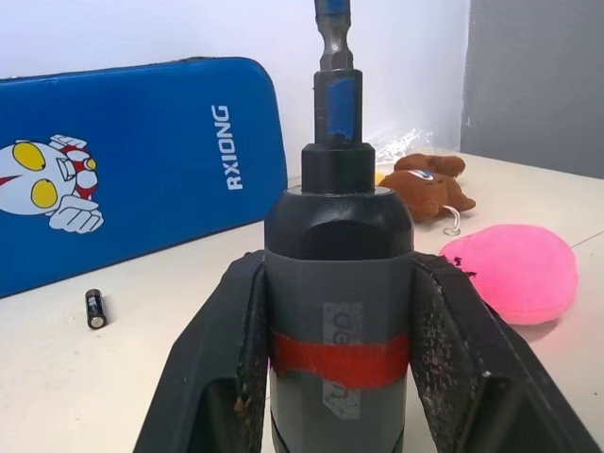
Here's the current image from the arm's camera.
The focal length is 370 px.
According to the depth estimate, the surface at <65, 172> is 36.1 cm from the camera.
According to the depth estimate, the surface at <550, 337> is 25.0 cm from the camera.
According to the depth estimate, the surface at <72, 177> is 36.5 cm from the camera.
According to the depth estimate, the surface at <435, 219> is 43.6 cm from the camera.
